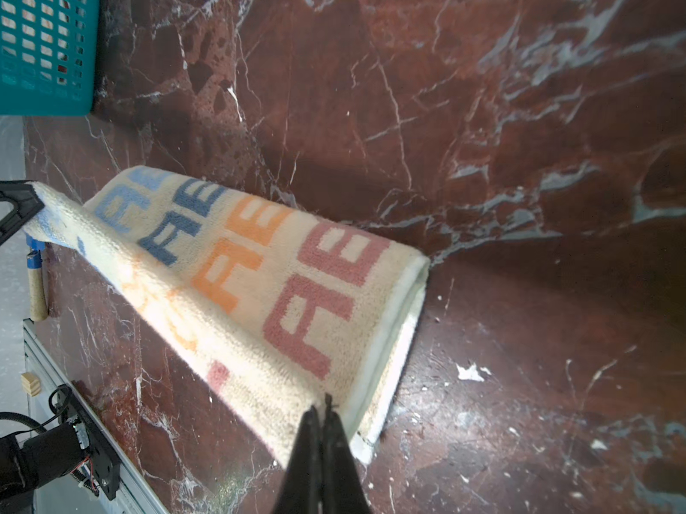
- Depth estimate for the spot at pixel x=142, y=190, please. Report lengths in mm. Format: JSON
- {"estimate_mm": 222}
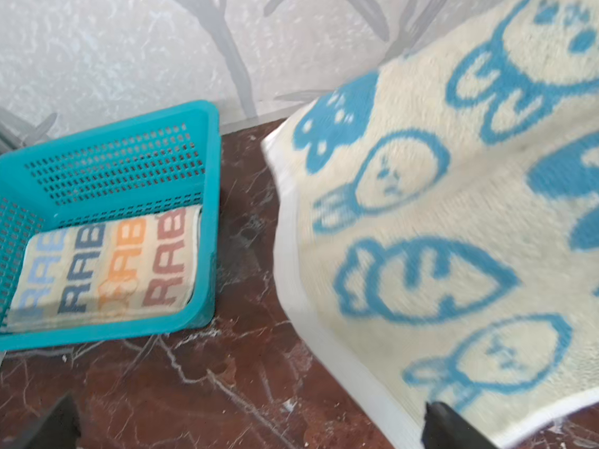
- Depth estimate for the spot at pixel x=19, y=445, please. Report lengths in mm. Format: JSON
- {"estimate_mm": 69}
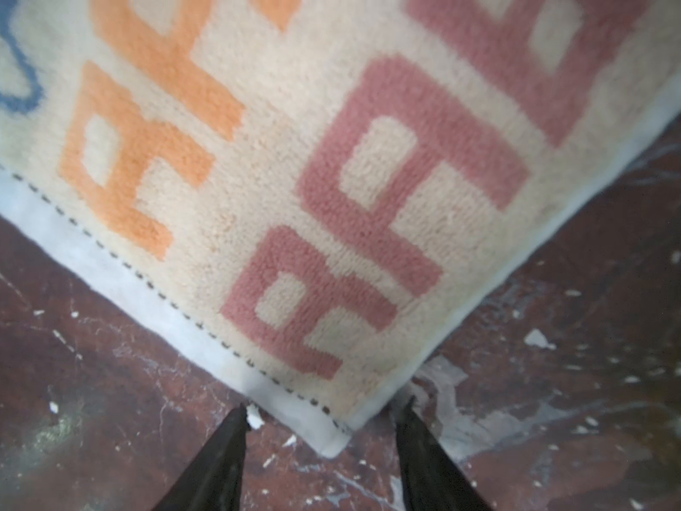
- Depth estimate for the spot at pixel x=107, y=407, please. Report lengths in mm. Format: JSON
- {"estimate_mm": 104}
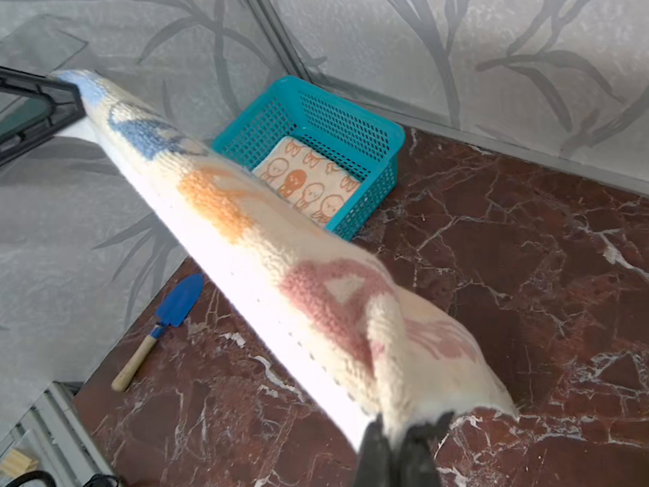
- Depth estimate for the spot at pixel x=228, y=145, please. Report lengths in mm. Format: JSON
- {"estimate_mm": 818}
